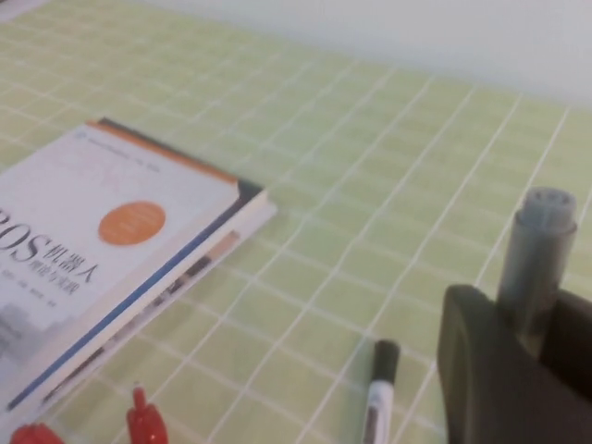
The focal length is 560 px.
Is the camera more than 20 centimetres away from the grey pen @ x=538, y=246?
no
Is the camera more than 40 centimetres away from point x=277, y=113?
yes
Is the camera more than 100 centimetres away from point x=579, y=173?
no
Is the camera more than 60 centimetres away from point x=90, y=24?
yes
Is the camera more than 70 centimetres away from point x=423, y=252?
no
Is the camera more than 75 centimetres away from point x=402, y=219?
no
